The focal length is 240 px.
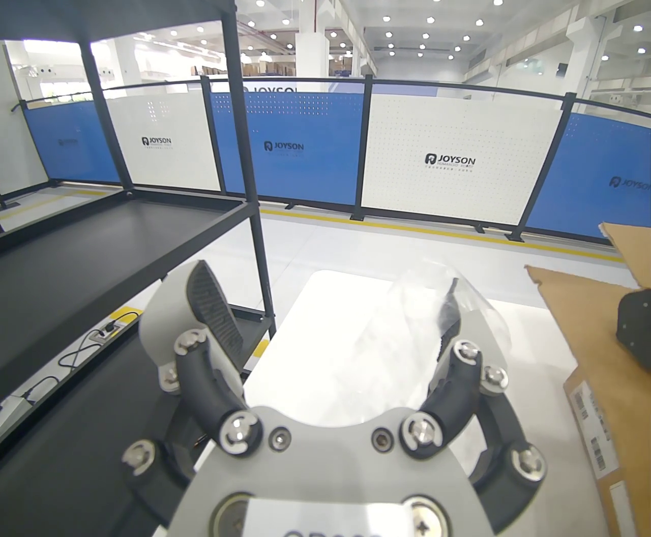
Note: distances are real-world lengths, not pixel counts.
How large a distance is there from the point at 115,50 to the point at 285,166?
3.767m

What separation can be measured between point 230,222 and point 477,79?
5.976 meters

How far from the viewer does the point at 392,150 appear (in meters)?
2.087

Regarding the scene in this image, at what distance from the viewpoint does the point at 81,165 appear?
2.795 m

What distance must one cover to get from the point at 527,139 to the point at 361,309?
7.614ft

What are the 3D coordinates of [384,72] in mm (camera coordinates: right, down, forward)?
(1023, -3798, 4536)

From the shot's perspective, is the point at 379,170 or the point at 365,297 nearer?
the point at 365,297

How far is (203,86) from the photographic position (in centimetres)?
209.5

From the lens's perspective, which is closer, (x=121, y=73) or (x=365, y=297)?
(x=365, y=297)

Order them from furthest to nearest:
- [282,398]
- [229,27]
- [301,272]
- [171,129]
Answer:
1. [171,129]
2. [301,272]
3. [229,27]
4. [282,398]

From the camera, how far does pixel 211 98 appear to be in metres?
2.142

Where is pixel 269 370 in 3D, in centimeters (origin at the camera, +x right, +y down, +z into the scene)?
(-8.0, 13.3, 31.5)

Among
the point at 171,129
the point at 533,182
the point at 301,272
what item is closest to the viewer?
the point at 301,272

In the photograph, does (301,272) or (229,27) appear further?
(301,272)

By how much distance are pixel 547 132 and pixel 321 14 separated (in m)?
3.759

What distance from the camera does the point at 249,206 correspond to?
518 mm

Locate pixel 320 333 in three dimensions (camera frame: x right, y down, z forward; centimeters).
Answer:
(-1.6, 9.8, 37.0)

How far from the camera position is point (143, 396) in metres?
0.516

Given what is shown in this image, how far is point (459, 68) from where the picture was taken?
434.7 centimetres

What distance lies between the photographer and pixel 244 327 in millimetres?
685

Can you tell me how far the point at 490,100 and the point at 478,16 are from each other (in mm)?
3777

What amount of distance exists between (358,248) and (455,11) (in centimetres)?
491.8

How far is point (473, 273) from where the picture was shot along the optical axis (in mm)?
1689
